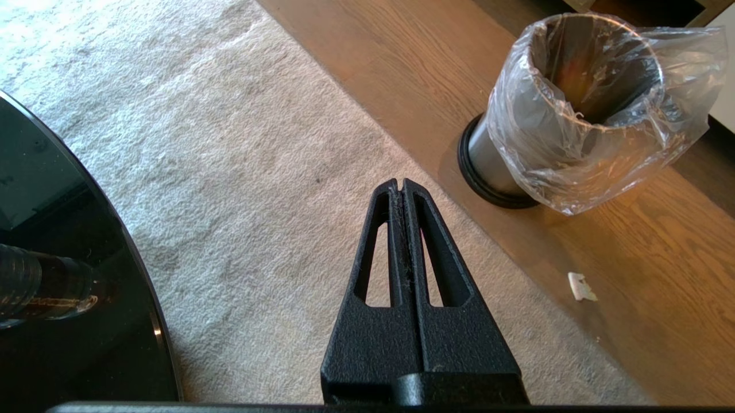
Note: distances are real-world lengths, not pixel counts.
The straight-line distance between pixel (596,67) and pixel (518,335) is 0.484 meters.
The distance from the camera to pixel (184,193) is 0.773 meters.
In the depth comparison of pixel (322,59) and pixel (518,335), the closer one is pixel (518,335).
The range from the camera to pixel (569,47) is 0.580 meters.
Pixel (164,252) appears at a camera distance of 0.733 meters.
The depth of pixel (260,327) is 0.698 meters.
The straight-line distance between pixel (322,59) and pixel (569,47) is 0.539 meters.
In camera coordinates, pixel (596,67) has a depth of 0.583 meters.
